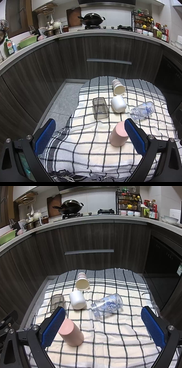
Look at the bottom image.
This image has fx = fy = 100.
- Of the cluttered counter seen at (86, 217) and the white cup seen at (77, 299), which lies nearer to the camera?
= white cup
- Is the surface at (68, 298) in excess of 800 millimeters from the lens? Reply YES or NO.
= NO.
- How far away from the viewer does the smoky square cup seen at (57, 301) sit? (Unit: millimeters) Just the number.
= 402
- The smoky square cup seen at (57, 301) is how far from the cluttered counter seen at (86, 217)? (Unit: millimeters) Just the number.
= 822
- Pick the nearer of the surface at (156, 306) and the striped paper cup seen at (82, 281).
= striped paper cup seen at (82, 281)
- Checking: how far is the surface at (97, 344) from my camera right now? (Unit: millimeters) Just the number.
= 281
